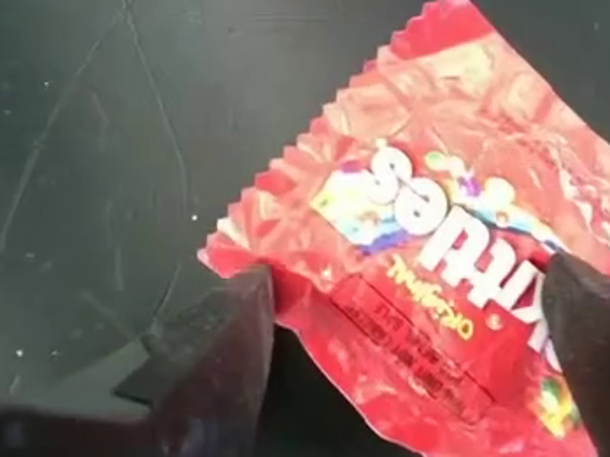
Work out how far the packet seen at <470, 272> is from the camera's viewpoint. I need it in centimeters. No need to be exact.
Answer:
~10 centimeters
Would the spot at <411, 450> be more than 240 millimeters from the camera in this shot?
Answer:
no
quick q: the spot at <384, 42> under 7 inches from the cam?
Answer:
yes
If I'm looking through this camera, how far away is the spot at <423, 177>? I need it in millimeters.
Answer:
~102 millimeters
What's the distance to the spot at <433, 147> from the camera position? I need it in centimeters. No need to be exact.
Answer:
~10 centimeters
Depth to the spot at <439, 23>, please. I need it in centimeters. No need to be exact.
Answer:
~10 centimeters
